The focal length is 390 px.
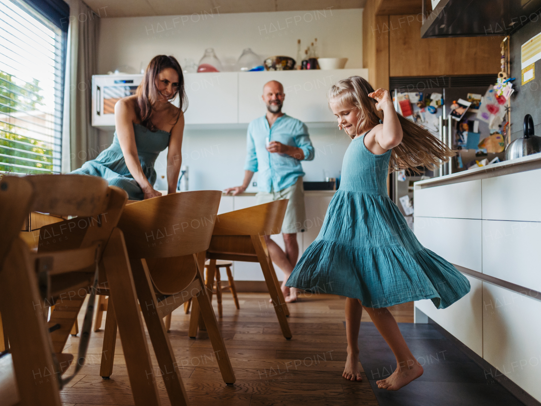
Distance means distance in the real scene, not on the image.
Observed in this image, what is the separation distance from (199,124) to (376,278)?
2.55 meters

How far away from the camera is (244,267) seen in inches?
127

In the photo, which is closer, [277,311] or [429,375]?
[429,375]

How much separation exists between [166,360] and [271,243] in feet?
6.67

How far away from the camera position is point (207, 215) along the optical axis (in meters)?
1.20

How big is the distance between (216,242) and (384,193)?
37.6 inches

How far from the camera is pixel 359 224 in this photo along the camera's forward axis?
1.43 m

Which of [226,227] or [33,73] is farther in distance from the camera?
[33,73]

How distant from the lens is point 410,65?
3091 millimetres

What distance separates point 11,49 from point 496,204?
3166mm

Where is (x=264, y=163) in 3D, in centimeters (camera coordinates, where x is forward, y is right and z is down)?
(314, -5, -31)

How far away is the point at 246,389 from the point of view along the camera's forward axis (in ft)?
4.47

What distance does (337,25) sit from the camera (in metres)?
3.72

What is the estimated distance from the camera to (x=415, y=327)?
84.7 inches

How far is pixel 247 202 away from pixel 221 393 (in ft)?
6.77

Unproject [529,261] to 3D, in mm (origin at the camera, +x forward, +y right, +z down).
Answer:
(1204, 768, 175)

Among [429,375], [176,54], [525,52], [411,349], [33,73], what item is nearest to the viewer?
[429,375]

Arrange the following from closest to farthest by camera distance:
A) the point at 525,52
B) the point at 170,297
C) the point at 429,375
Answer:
1. the point at 170,297
2. the point at 429,375
3. the point at 525,52

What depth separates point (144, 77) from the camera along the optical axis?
182 centimetres

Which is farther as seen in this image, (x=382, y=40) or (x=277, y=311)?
(x=382, y=40)

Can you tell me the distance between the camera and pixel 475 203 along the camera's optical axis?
1552 millimetres

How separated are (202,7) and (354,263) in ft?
10.5

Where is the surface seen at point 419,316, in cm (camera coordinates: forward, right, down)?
(224, 83, 63)
